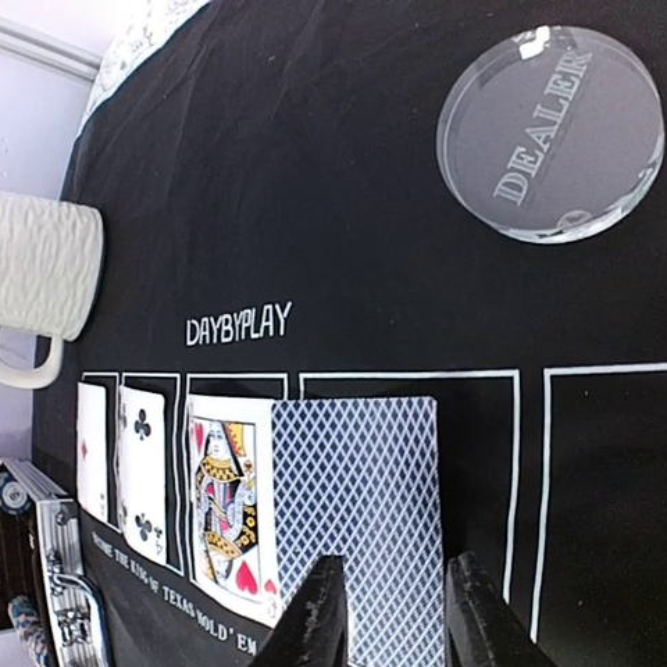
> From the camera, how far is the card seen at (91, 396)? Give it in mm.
261 mm
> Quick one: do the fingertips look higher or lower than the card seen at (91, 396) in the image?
Lower
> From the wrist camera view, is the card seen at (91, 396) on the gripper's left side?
Yes
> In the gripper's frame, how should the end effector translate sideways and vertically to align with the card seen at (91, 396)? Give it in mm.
Left: 192 mm; down: 62 mm
